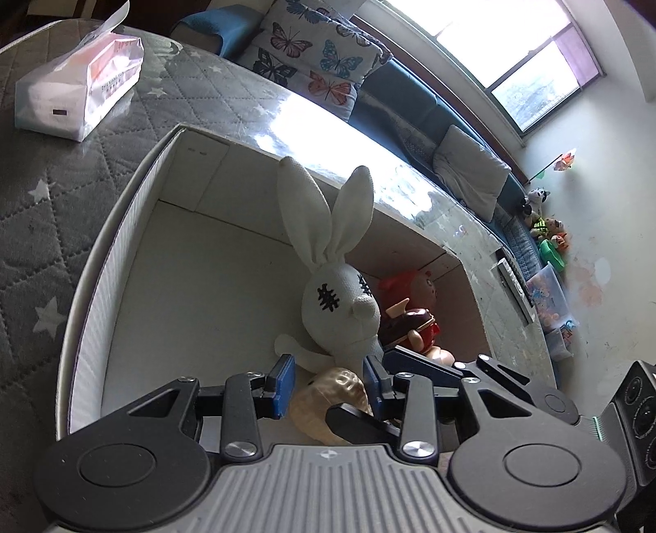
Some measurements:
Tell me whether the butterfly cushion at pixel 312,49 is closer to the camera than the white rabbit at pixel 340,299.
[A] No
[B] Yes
A
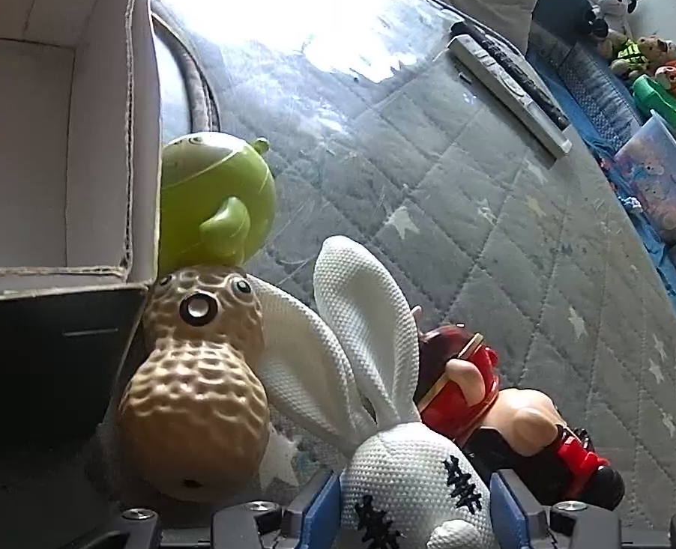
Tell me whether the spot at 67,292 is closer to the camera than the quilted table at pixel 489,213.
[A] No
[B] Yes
B
